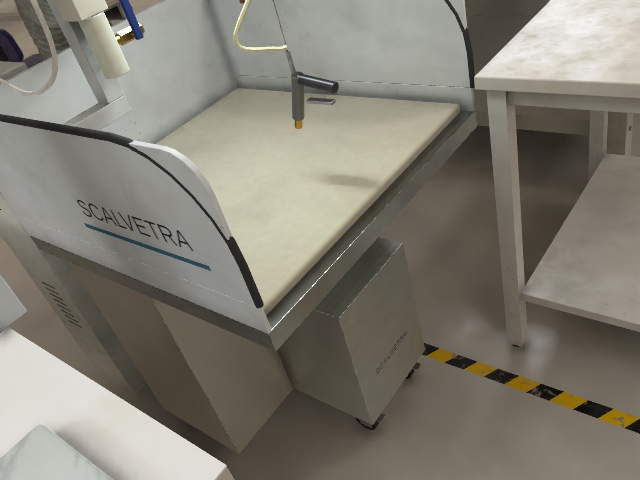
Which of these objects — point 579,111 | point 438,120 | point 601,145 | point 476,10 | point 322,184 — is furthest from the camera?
point 476,10

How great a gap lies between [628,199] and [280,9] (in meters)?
1.331

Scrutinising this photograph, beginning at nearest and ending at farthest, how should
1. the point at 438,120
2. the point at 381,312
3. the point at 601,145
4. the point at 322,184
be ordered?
the point at 322,184 < the point at 438,120 < the point at 381,312 < the point at 601,145

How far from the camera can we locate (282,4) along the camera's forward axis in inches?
68.66

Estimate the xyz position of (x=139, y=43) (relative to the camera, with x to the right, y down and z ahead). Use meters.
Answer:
(-0.540, -0.588, 1.763)

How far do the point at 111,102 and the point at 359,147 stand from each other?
62.3 cm

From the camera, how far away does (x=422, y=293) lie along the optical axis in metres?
2.277

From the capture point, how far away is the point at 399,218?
2700 mm

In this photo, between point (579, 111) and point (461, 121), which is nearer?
point (461, 121)

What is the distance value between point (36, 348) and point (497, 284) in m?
1.694

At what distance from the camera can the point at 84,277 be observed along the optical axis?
1.607 m

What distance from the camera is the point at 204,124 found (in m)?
1.886

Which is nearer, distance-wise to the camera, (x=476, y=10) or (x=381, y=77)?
(x=381, y=77)

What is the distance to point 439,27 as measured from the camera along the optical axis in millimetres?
1484

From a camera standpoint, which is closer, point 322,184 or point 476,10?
point 322,184

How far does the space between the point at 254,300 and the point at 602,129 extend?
5.623ft

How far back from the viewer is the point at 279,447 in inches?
74.15

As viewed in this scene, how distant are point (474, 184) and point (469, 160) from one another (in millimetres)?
222

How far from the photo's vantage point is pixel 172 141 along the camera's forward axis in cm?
184.1

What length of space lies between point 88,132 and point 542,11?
127.5cm

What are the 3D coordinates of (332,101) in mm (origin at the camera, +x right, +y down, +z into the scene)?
(26, -291, 1236)

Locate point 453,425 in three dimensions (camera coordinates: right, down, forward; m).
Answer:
(0.406, 0.564, 1.793)

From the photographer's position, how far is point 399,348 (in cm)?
176.2
